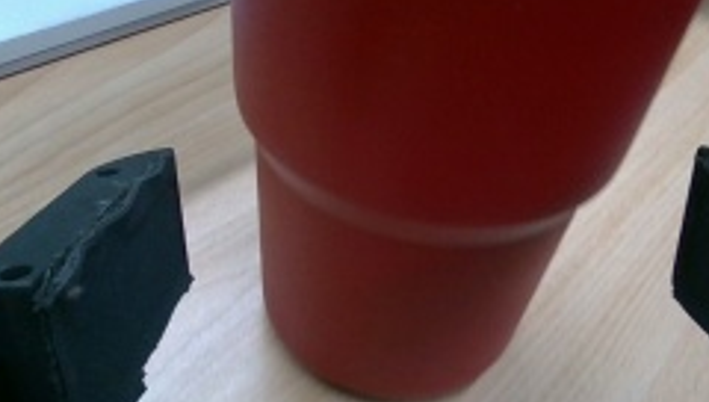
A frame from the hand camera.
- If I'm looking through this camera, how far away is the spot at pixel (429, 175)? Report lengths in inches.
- 4.2 inches
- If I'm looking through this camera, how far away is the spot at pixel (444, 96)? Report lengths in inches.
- 3.9 inches
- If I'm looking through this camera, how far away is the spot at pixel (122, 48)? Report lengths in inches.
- 10.9 inches
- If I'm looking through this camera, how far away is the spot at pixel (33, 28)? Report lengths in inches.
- 10.3 inches
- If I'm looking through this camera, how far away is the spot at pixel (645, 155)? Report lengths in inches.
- 10.1 inches
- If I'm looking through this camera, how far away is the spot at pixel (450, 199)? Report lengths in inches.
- 4.4 inches
